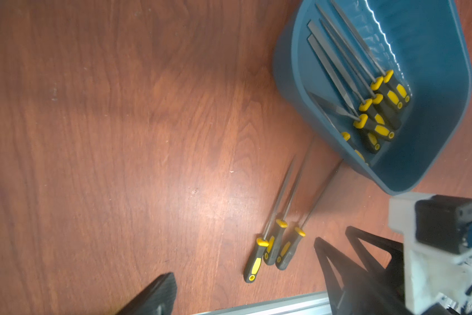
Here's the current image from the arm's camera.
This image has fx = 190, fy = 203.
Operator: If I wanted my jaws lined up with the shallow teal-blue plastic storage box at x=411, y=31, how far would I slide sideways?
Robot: right 18.2 cm
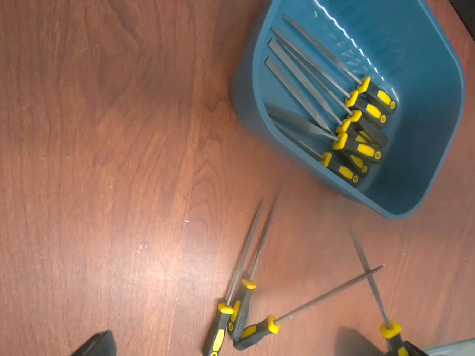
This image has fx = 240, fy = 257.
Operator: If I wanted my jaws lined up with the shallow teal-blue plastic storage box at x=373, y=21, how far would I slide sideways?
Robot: right 14.2 cm
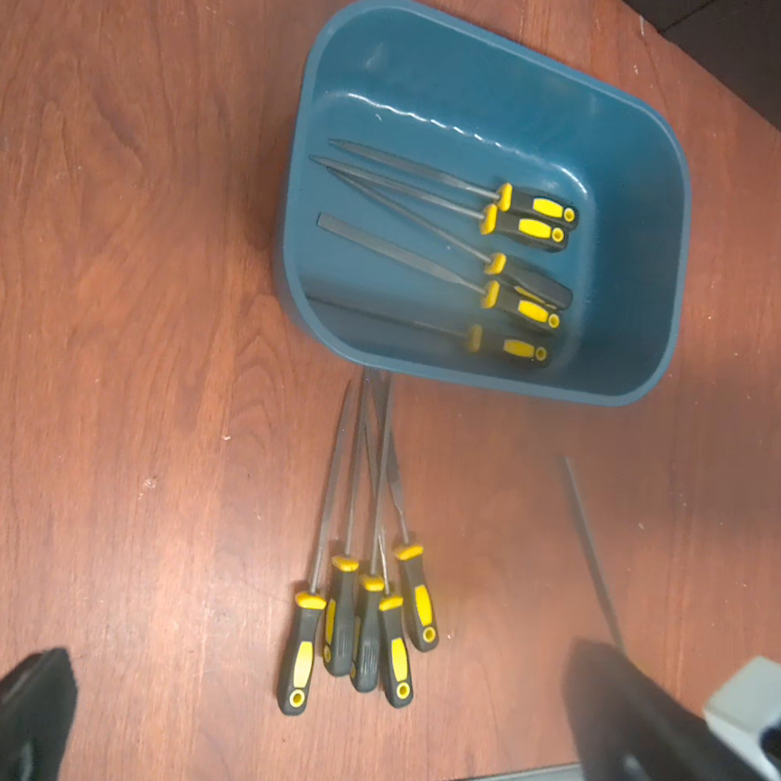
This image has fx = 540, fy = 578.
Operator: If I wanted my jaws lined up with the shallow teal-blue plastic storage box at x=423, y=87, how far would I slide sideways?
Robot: right 5.8 cm
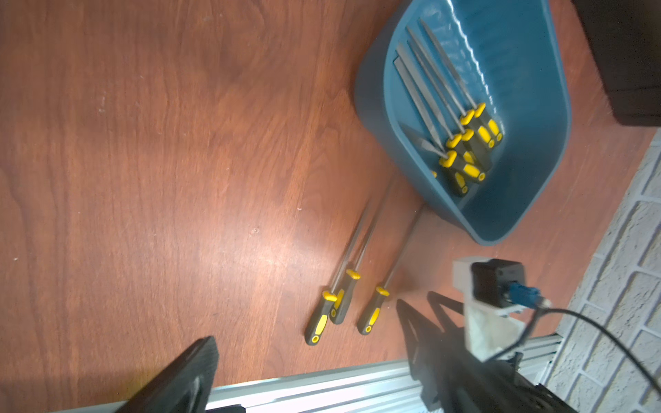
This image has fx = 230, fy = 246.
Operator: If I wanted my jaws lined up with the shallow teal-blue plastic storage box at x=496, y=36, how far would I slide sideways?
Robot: right 17.0 cm
